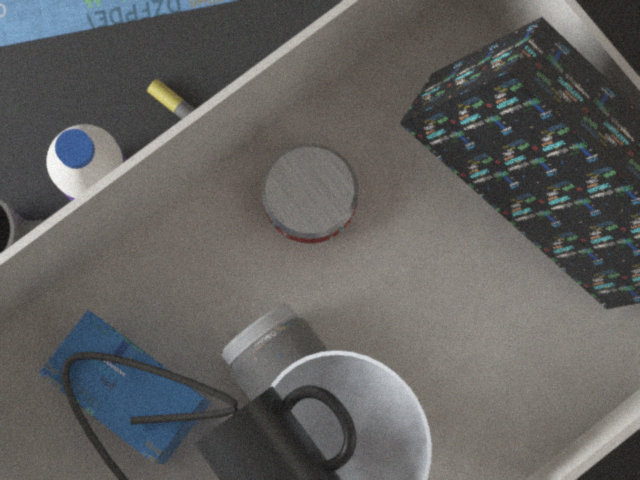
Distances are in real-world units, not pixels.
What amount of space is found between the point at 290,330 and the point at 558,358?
0.245 meters

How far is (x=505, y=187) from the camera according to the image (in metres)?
1.110

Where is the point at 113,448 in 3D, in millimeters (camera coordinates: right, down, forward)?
(-180, 181, 1183)

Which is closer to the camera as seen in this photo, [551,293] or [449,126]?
[449,126]

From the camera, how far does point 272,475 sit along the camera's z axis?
39.30 inches

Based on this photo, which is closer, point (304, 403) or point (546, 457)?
point (304, 403)

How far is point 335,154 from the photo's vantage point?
3.903ft

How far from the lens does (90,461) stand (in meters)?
1.181

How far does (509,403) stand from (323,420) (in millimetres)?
183

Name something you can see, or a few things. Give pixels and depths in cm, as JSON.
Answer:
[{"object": "bowl", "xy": [372, 411], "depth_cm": 108.7}]

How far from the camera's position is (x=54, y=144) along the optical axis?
111.5 centimetres

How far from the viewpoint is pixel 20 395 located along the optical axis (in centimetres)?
119.1

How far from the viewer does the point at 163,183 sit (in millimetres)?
1157

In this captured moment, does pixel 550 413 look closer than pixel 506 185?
No

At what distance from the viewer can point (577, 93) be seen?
39.67 inches

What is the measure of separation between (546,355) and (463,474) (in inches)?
5.01

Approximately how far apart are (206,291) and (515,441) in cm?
30.1

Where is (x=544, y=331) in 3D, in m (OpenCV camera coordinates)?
(0.198, 0.081, 1.197)
